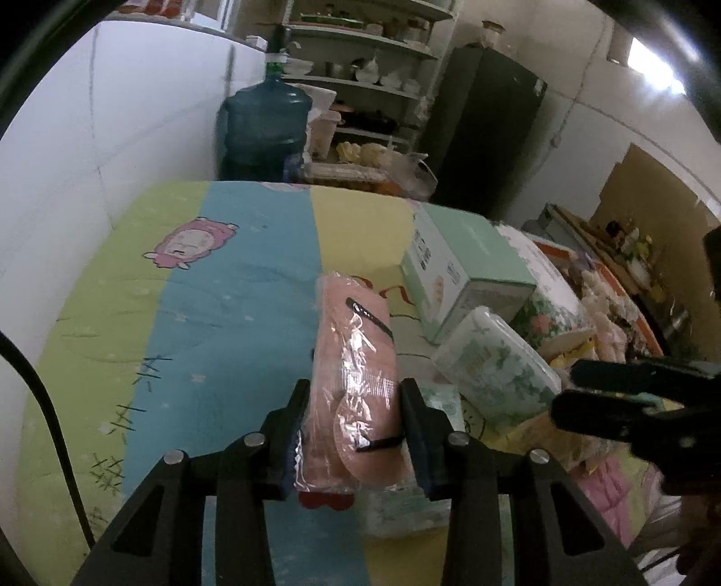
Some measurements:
How far back from the lens is the pink pack at pixel [354, 383] in inches? Just the number. Answer: 3.9
How far back from the lens is the tissue pack at pixel [409, 515] in inches? Just the number. Answer: 3.8
How far back from the lens is the point at [514, 137] in inches? Just the number. Answer: 54.7
How far back from the lens is the point at [147, 321] in inches? Just the number. Answer: 6.1
How far back from the lens is the point at [303, 436] in inches? Just the number. Answer: 3.4
How far back from the lens is the point at [484, 241] in inches? Just the number. Answer: 7.1
Let me know the depth of the point at [531, 200]. Report lengths in inches. Just the number. Answer: 64.2
Would the point at [215, 408] be farther from the viewpoint than the point at [563, 332]? Answer: no
